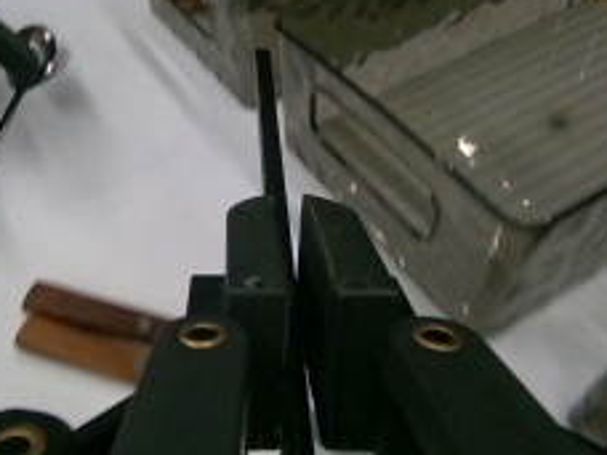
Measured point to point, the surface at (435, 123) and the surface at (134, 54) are 20.5cm apart.
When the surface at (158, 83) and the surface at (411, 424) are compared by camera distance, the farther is the surface at (158, 83).
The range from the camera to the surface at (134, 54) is 38.2cm.
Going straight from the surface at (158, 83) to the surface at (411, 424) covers 33.6cm.
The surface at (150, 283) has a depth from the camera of 26.5cm.
